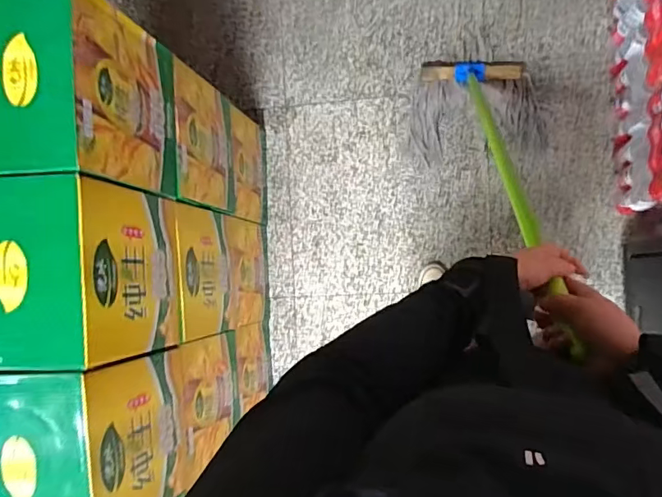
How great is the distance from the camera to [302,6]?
1.553 meters

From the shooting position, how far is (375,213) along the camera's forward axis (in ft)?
4.796

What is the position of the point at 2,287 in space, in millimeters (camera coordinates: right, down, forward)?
(-495, 64, 772)

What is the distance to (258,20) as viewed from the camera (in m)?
1.589

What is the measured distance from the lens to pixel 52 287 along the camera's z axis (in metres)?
0.841

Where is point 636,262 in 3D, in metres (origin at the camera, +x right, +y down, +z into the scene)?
(0.790, 0.036, 1.164)

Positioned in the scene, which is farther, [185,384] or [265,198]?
[265,198]

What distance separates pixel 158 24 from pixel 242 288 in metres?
0.993

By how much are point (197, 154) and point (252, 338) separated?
522 millimetres

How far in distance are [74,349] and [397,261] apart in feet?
2.902

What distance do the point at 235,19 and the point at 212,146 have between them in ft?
2.106

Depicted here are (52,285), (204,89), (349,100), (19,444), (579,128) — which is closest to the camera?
(19,444)

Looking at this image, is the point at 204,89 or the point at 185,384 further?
the point at 204,89

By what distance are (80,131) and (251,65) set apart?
35.96 inches

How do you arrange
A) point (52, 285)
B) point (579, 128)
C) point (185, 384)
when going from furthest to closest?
point (579, 128), point (185, 384), point (52, 285)

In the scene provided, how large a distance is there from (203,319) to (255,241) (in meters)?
0.396

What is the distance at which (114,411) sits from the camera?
790 mm

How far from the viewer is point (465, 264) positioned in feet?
1.622

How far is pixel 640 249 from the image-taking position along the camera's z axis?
1.141 meters

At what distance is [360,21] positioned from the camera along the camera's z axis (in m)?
1.511

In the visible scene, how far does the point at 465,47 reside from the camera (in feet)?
4.694

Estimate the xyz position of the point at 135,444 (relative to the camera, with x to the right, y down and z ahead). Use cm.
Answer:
(-33.7, 34.3, 83.0)
